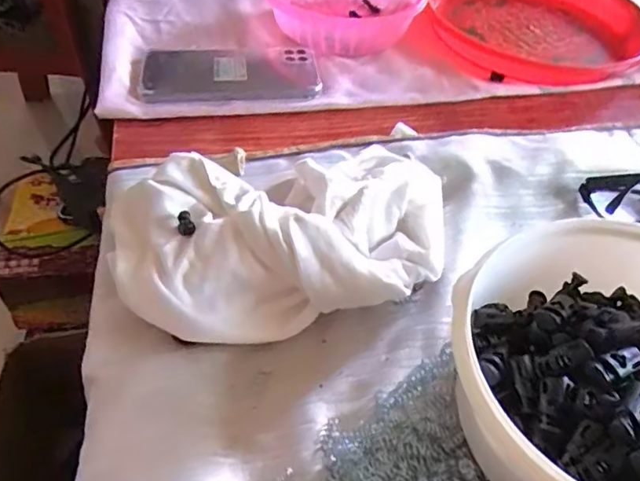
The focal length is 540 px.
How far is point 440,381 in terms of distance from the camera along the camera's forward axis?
0.310 meters

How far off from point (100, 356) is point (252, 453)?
10.9cm

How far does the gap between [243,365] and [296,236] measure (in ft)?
0.269

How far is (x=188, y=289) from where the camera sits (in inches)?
12.33

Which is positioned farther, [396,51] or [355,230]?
[396,51]

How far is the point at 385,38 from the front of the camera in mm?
552

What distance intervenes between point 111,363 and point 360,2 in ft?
1.726

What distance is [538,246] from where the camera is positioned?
29.1cm

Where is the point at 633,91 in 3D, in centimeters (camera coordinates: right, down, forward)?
(31.9, -15.1, 53.3)

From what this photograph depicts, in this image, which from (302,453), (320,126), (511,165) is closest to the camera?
(302,453)

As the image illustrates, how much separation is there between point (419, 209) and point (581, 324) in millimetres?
115

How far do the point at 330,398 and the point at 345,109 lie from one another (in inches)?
11.41

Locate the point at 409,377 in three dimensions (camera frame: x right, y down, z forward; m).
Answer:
(0.052, 0.079, 0.310)

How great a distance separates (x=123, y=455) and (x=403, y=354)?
0.531ft

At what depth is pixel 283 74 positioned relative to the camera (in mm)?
533

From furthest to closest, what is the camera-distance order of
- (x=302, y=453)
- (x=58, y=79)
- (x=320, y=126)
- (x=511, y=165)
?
(x=58, y=79)
(x=320, y=126)
(x=511, y=165)
(x=302, y=453)

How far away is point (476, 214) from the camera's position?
391mm

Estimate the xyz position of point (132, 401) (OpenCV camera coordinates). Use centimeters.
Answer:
(-10.3, 8.8, 29.8)

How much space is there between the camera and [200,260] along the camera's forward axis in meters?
0.314

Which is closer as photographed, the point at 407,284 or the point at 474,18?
the point at 407,284

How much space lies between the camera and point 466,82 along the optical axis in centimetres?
52.5

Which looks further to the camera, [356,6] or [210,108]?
[356,6]

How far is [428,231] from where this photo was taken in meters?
0.331
